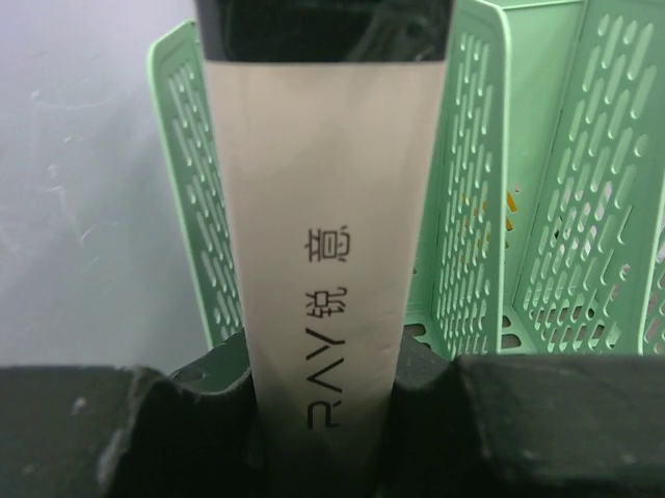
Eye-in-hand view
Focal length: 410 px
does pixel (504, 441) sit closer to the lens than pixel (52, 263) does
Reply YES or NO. YES
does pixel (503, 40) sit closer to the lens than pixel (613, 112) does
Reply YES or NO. YES
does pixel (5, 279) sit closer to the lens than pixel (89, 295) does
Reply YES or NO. YES
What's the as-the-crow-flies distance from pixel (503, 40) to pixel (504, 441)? about 19.7 cm
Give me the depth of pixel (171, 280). about 29.4 cm
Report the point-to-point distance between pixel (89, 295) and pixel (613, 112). about 31.4 cm
